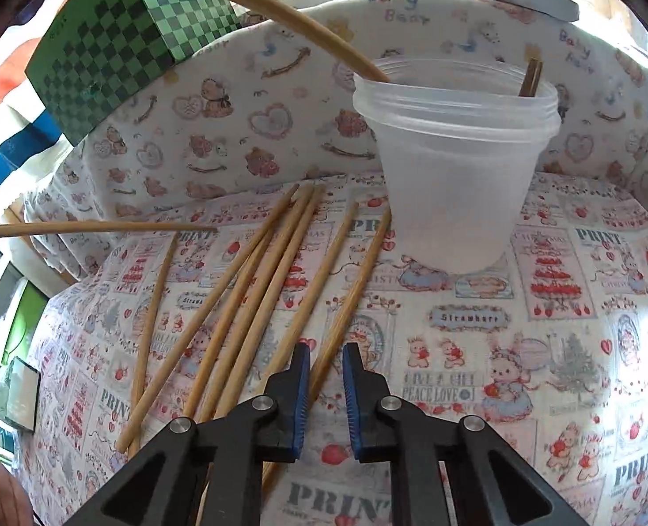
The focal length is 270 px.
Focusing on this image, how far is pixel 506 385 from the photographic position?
9.7 centimetres

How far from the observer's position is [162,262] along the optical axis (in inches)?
8.86

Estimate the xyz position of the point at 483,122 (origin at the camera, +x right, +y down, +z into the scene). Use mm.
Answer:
(51, -47, 68)

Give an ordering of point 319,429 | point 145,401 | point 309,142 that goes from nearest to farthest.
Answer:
point 319,429
point 145,401
point 309,142

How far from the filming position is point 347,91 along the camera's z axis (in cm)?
16.2

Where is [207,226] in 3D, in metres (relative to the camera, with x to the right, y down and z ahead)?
(-0.108, -0.035, 0.235)

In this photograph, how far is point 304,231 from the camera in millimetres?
194

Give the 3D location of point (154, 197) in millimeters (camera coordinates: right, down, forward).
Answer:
(-194, -78, 262)

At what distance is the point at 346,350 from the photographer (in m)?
0.11

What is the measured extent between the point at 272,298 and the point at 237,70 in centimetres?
16.5

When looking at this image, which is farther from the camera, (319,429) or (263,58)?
(263,58)

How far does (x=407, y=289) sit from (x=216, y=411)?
126mm

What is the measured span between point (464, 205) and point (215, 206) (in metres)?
0.22

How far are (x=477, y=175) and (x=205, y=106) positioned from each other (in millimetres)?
201

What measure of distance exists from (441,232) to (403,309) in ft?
0.15

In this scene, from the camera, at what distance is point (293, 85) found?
163 mm

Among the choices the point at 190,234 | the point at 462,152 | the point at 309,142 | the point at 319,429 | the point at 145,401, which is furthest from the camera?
the point at 190,234

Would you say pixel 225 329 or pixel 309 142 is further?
pixel 309 142

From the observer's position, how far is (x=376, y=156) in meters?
0.20

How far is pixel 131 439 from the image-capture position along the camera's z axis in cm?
11.6

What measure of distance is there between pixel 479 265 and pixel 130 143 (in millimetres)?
314

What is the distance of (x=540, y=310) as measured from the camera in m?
0.11

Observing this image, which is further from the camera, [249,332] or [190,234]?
[190,234]
